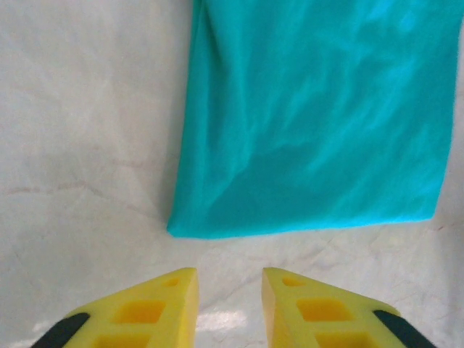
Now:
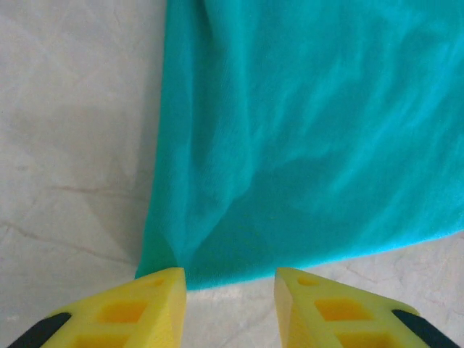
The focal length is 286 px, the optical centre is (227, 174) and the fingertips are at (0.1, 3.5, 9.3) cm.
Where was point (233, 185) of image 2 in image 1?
[236, 163]
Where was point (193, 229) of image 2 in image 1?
[208, 191]
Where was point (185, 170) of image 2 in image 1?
[202, 149]
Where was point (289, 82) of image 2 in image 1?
[273, 93]
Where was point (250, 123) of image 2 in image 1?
[247, 120]
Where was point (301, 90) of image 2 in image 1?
[282, 98]
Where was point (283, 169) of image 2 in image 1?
[271, 153]
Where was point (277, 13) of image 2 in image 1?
[262, 47]
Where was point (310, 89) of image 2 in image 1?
[289, 98]
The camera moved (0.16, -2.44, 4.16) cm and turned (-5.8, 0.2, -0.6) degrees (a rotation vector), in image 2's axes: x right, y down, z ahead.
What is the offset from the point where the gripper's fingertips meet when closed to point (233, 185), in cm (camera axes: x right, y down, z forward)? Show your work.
Same point in image 1: (236, 163)
Lens distortion: small
Without the rotation = (236, 163) rotated by (5.8, -0.2, 0.6) degrees = (235, 134)
Shift in y = 134 - 185 = -51 px
Pixels from centre = 134 - 174 = -40 px
Depth = (focal length * move down - pixels from centre * move ahead) / shift = (286 * (-2.44) - (-40) * 4.16) / (-51) = (-697.84 - (-166.4)) / (-51) = -531.44 / (-51) = 10.4 cm
Right of the camera = (x - centre x) * depth / focal length = (233 - 227) * 10.4 / 286 = 0.2 cm
Down from the camera = (y - centre y) * depth / focal length = (185 - 174) * 10.4 / 286 = 0.4 cm
From the fingertips = (right, down, depth) - fingertips = (0.2, 0.4, 10.4) - (0.1, 3.5, 9.3) = (0.1, -3.1, 1.1) cm
Between the fingers? no
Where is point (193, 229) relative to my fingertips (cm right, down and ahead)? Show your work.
Same point in image 1: (208, 191)
Lens distortion: small
Without the rotation = (208, 191) rotated by (5.8, -0.2, 0.6) degrees = (207, 162)
Shift in y = 162 - 229 = -67 px
Pixels from centre = 162 - 174 = -12 px
Depth = (focal length * move down - pixels from centre * move ahead) / shift = (286 * (-2.44) - (-12) * 4.16) / (-67) = (-697.84 - (-49.92)) / (-67) = -647.92 / (-67) = 9.7 cm
Right of the camera = (x - centre x) * depth / focal length = (193 - 227) * 9.7 / 286 = -1.2 cm
Down from the camera = (y - centre y) * depth / focal length = (229 - 174) * 9.7 / 286 = 1.9 cm
From the fingertips = (right, down, depth) - fingertips = (-1.2, 1.9, 9.7) - (0.1, 3.5, 9.3) = (-1.3, -1.6, 0.4) cm
Between the fingers? maybe
